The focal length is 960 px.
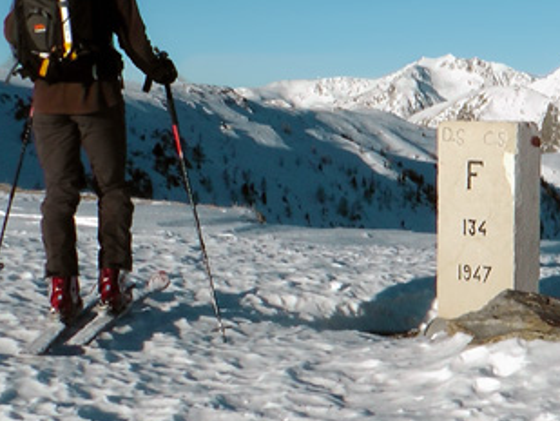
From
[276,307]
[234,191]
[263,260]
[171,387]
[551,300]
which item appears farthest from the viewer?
[234,191]

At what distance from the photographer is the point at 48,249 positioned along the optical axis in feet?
21.3

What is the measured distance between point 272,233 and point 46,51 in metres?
6.17

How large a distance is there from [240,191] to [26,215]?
66.6 feet

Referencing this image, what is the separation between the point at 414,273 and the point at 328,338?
8.53ft

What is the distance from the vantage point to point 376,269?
9389 mm

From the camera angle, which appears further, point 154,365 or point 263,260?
point 263,260

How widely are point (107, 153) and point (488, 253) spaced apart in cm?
284

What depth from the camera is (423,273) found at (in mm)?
9206

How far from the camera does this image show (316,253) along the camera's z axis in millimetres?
10366

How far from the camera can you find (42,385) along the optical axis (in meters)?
5.40

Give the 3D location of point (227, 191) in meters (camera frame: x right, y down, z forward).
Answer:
(-1.64, -0.65, 32.76)

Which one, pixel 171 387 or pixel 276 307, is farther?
pixel 276 307

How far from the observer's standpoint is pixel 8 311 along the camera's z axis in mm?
7037

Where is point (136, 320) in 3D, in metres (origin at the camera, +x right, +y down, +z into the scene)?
(-0.93, 0.73, 6.82)

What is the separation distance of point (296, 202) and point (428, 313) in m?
25.7

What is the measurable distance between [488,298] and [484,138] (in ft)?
3.98

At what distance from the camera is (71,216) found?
6502 millimetres

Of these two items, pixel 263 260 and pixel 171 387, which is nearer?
pixel 171 387

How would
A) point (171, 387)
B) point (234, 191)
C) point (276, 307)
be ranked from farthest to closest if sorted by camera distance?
1. point (234, 191)
2. point (276, 307)
3. point (171, 387)

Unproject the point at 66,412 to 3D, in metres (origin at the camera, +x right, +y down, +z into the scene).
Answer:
(-1.01, 0.97, 5.04)

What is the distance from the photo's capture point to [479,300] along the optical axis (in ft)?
23.8

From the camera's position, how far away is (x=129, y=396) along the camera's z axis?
5.32m
